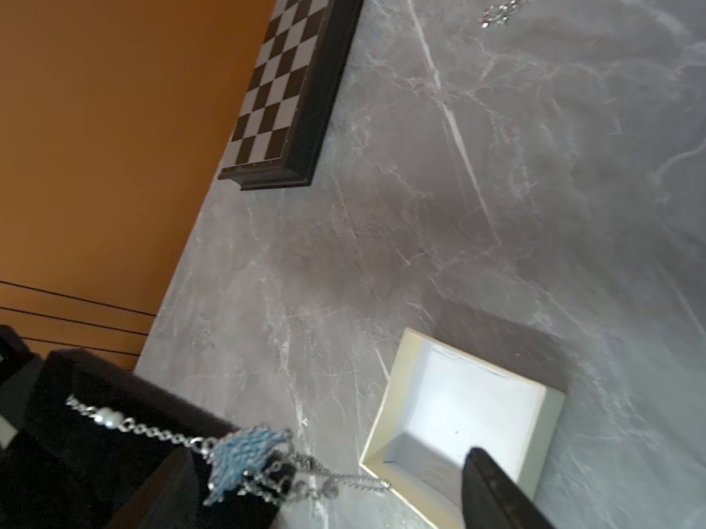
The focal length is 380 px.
(1) Say whether the box seen at (455,405) is less than 6.9 cm from the pincer tips.
Solution: no
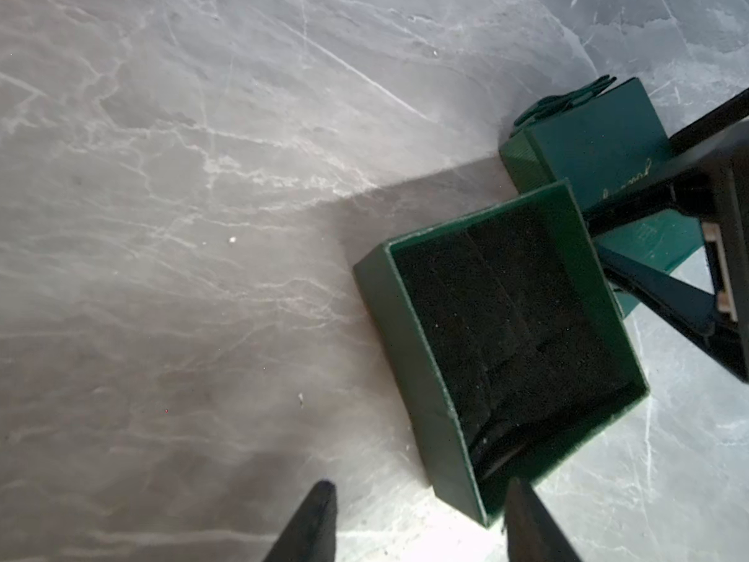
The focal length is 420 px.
(2) Say whether the box seen at (488,299) is less than 3.8 cm from the pincer tips.
Solution: no
